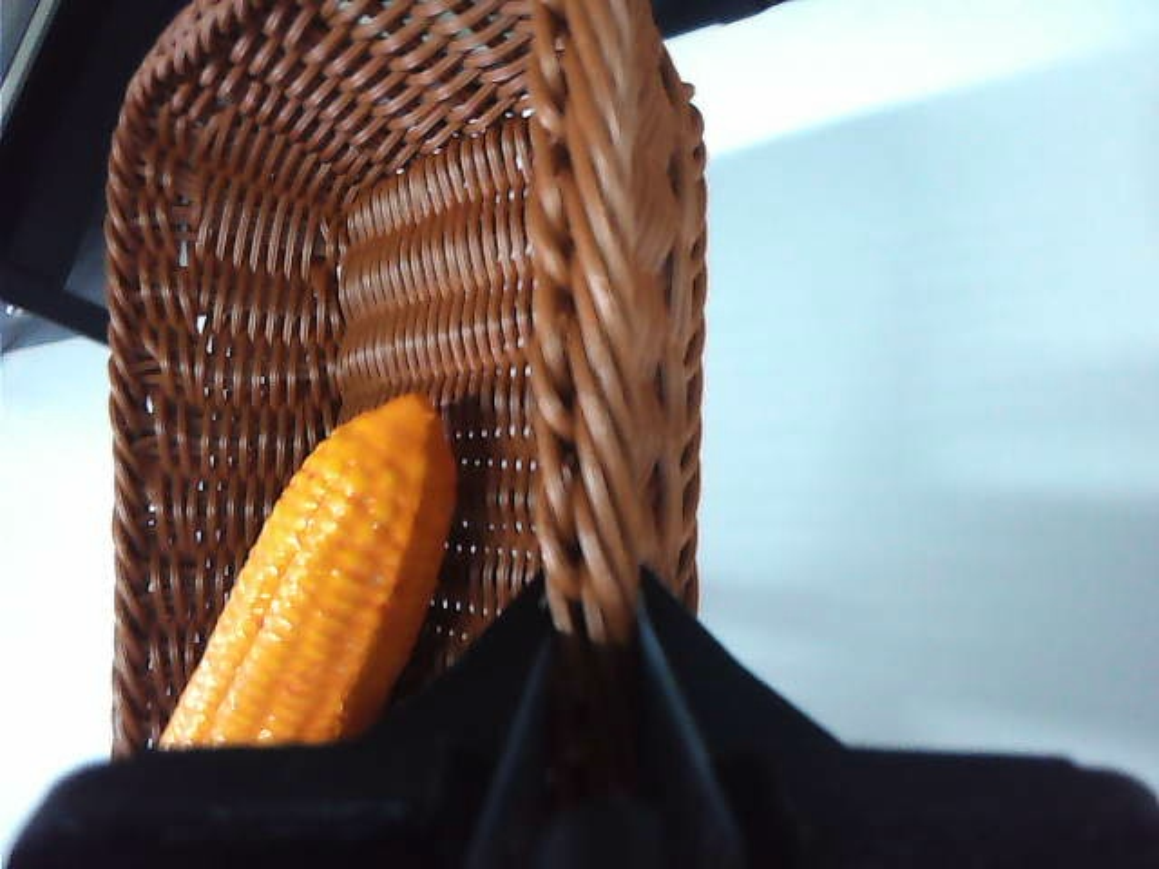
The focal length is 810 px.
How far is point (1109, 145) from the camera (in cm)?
28.8
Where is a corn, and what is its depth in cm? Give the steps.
Pixel: (328, 582)
Edge pixels: (251, 552), (416, 631)
Size in pixels = √((416 − 251)² + (631 − 552)²) = 183 px
Real size ≈ 4.5 cm
Depth = focal length × real size / size in pixels = 810 × 4.5 / 183 = 19.9 cm
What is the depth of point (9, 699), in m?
0.596
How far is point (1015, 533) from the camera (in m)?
0.262
